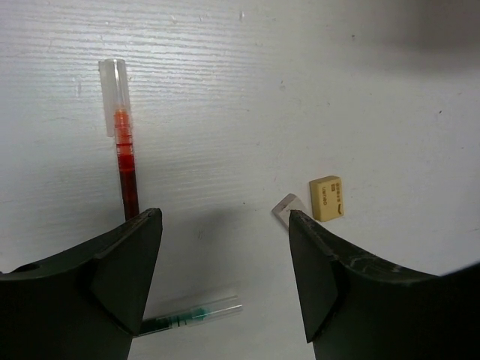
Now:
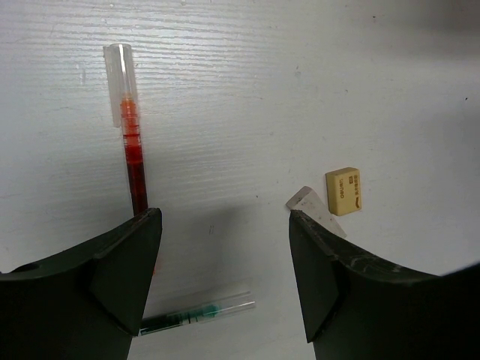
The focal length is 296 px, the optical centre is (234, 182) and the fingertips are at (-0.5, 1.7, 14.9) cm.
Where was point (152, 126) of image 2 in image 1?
[144, 136]
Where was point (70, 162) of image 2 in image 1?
[65, 170]
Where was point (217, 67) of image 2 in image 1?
[206, 81]
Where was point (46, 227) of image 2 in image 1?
[41, 232]
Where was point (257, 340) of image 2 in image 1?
[245, 344]
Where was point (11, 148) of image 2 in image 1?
[7, 156]
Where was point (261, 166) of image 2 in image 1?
[248, 174]
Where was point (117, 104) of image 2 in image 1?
[111, 115]
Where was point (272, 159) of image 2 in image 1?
[258, 167]
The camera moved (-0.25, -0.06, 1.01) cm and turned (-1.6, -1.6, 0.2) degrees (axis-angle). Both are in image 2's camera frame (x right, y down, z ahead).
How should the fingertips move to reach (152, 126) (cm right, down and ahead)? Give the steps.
Same point in image 1: (144, 136)
Lens distortion: small
Corrected for the turn = (144, 136) rotated by (1.6, 1.6, -0.2) degrees = (152, 128)
Disparity in y = 128 − 126 = 2 px, too small to triangulate
Estimated depth ≈ 17.9 cm
Right of the camera = (x − centre x) × depth ÷ focal length = (152 − 234) × 17.9 ÷ 296 = -5.0 cm
Down from the camera = (y − centre y) × depth ÷ focal length = (126 − 182) × 17.9 ÷ 296 = -3.4 cm
From the fingertips = (right, down, depth) − fingertips = (-5.0, -3.4, 17.9) − (-0.5, 1.7, 14.9) = (-4.5, -5.1, 3.0) cm
Between the fingers? no
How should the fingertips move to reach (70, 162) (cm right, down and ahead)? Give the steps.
Same point in image 1: (65, 170)
Lens distortion: small
Corrected for the turn = (65, 170) rotated by (1.6, 1.6, -0.2) degrees = (75, 163)
Disparity in x = 75 − 70 = 5 px, too small to triangulate
Estimated depth ≈ 17.0 cm
Right of the camera = (x − centre x) × depth ÷ focal length = (70 − 234) × 17.0 ÷ 296 = -9.4 cm
Down from the camera = (y − centre y) × depth ÷ focal length = (162 − 182) × 17.0 ÷ 296 = -1.1 cm
From the fingertips = (right, down, depth) − fingertips = (-9.4, -1.1, 17.0) − (-0.5, 1.7, 14.9) = (-8.9, -2.8, 2.1) cm
Between the fingers? no
